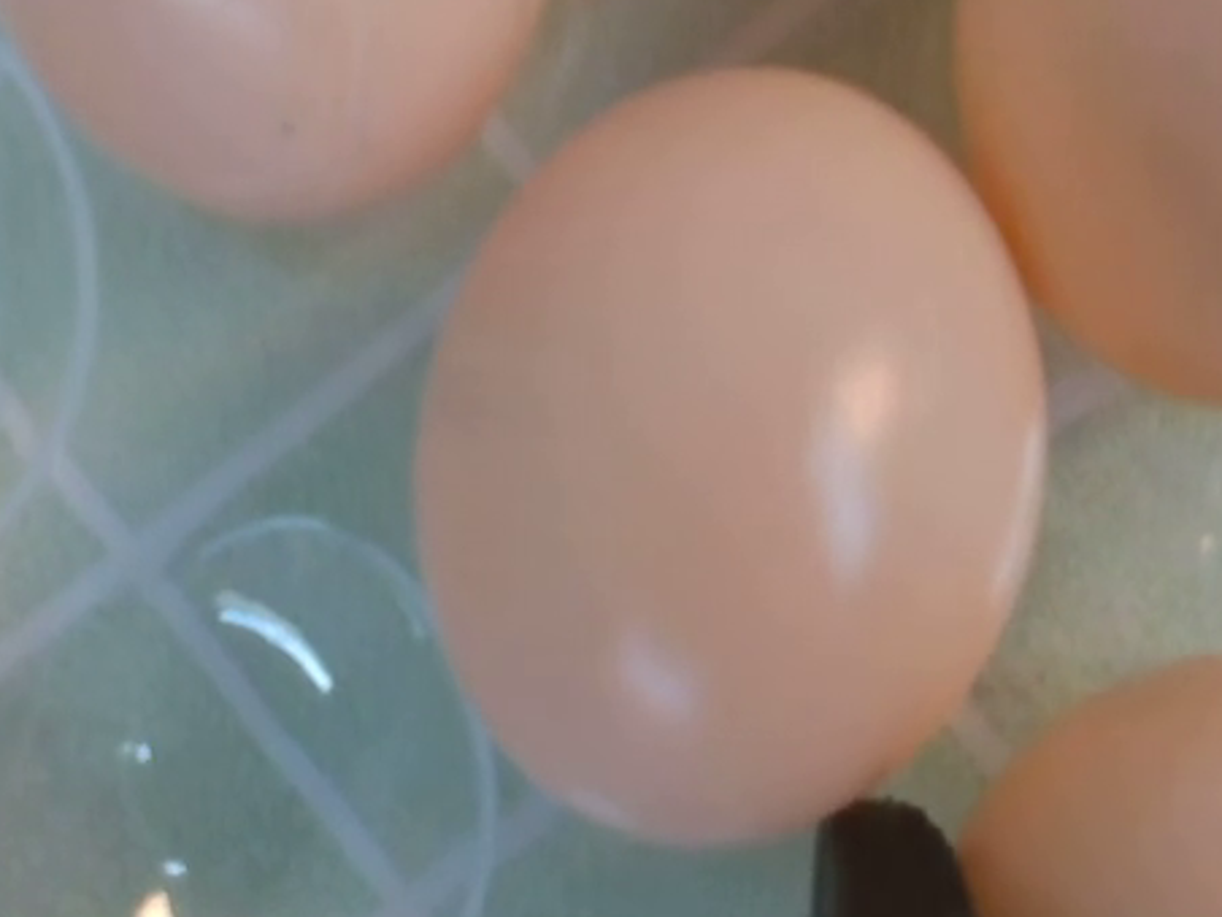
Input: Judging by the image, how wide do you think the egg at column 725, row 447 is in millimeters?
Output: 43 millimetres.
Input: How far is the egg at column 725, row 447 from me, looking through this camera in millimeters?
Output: 105 millimetres.
